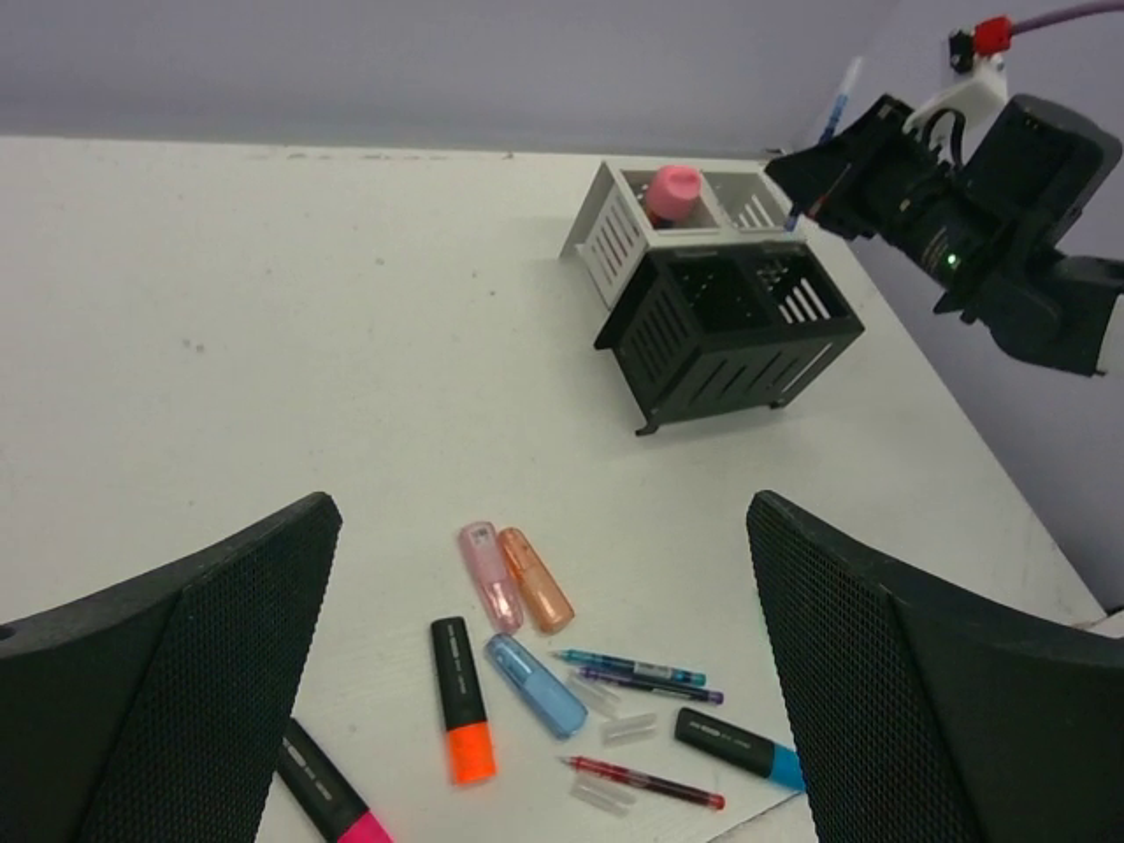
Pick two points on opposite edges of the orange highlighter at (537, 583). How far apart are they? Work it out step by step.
Actual size: about 8.6 cm
Opposite edges: (509, 527), (560, 629)
Apparent size = sqrt((560 - 509)^2 + (629 - 527)^2) = 114 px
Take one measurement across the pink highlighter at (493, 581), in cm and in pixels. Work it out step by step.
Actual size: about 8.6 cm
Opposite edges: (472, 523), (512, 633)
Apparent size = sqrt((512 - 472)^2 + (633 - 523)^2) = 117 px
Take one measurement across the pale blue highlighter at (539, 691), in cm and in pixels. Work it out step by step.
Actual size: about 8.6 cm
Opposite edges: (489, 641), (579, 730)
Apparent size = sqrt((579 - 489)^2 + (730 - 641)^2) = 127 px
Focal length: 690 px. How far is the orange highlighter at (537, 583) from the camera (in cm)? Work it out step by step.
Distance = focal length * actual size / apparent size = 690 * 8.6 / 114 = 52.1 cm
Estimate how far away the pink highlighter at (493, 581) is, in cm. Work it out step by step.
Distance = focal length * actual size / apparent size = 690 * 8.6 / 117 = 50.7 cm
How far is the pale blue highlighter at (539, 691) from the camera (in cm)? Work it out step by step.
Distance = focal length * actual size / apparent size = 690 * 8.6 / 127 = 46.7 cm
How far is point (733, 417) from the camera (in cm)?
68.5
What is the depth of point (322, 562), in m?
0.14
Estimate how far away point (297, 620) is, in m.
0.13
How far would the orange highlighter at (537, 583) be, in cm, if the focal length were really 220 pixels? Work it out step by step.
Distance = focal length * actual size / apparent size = 220 * 8.6 / 114 = 16.6 cm
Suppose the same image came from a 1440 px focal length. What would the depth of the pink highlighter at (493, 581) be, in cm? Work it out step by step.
Distance = focal length * actual size / apparent size = 1440 * 8.6 / 117 = 105.8 cm
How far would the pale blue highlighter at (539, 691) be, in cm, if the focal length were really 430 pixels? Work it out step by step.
Distance = focal length * actual size / apparent size = 430 * 8.6 / 127 = 29.1 cm
